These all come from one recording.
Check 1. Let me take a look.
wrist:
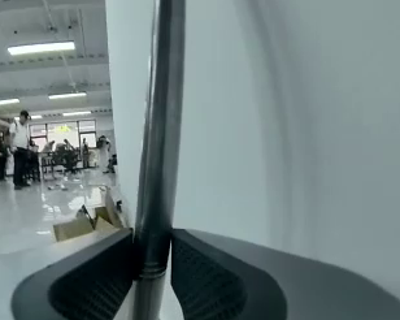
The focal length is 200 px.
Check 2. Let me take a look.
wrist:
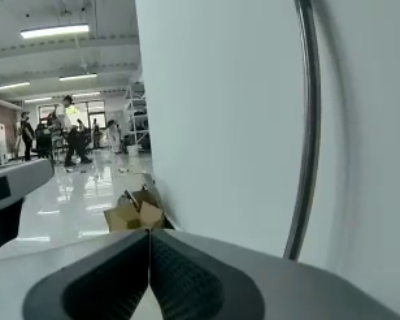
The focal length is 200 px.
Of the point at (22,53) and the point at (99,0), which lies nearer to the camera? The point at (99,0).
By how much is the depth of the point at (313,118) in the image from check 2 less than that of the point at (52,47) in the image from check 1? 2.16 m.
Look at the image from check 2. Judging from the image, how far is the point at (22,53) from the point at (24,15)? 1.27 m.
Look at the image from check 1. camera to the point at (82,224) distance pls 0.76 m.
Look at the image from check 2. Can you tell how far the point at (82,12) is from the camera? 2.48 m.
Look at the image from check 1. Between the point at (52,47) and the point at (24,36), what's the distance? 0.79 m.
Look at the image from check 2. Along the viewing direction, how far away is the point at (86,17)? 2.66 m.
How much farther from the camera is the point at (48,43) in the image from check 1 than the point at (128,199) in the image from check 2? 1.27 m.
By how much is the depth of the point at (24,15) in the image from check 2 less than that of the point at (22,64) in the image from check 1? 1.03 m.
